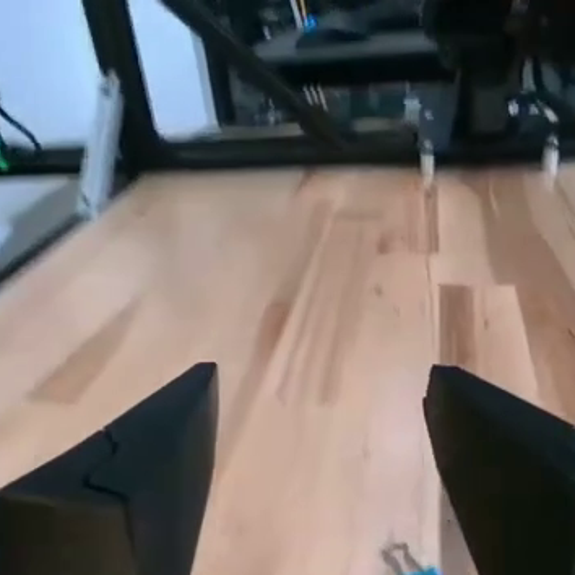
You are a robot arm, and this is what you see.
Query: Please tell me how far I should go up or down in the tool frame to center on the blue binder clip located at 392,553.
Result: 3.8 inches down
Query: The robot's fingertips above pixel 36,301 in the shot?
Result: no
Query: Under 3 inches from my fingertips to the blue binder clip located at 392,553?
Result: no
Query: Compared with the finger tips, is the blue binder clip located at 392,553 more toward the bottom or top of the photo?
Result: bottom
